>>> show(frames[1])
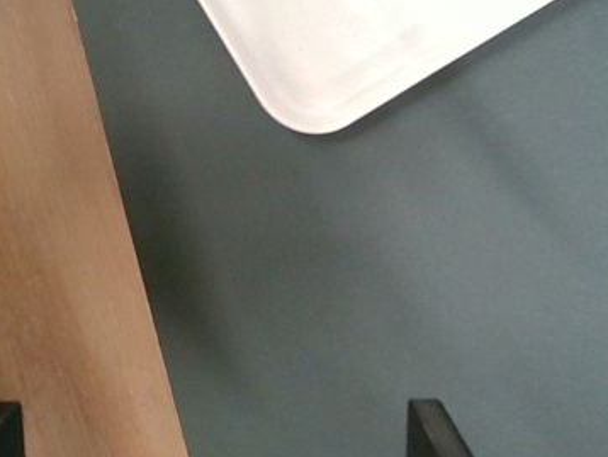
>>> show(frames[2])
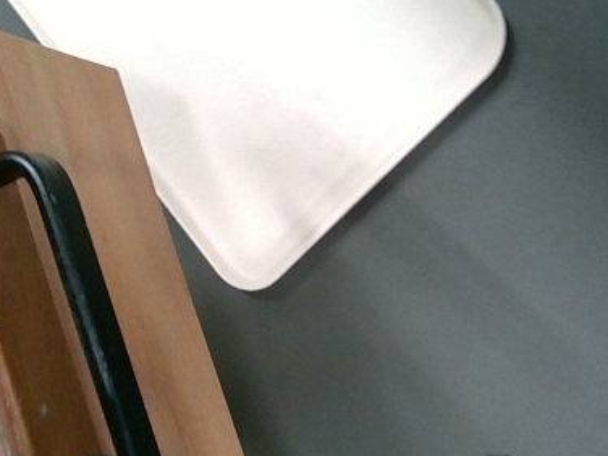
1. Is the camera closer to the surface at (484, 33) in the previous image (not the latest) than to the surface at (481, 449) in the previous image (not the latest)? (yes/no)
yes
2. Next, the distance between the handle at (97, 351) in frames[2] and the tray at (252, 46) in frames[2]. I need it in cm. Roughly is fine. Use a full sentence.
A straight line from the handle at (97, 351) in frames[2] to the tray at (252, 46) in frames[2] would be 32 cm long.
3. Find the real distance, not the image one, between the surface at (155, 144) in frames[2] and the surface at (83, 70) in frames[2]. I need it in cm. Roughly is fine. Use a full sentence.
The distance of the surface at (155, 144) in frames[2] from the surface at (83, 70) in frames[2] is about 21 cm.
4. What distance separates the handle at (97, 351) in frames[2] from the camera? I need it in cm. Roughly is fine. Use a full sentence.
The estimated depth of the handle at (97, 351) in frames[2] from the camera is 19 cm.
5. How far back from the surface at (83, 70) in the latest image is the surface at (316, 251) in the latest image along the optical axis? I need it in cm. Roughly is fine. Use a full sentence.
The distance from the camera to the surface at (316, 251) in the latest image exceeds that to the surface at (83, 70) in the latest image by 16 cm.
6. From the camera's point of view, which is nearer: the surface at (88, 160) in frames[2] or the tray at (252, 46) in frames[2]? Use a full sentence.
Of the surface at (88, 160) in frames[2] and the tray at (252, 46) in frames[2], the shallower in depth is the surface at (88, 160) in frames[2].
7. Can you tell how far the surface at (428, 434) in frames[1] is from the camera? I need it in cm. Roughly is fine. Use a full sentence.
In camera coordinates, the surface at (428, 434) in frames[1] has a depth of 13 cm.
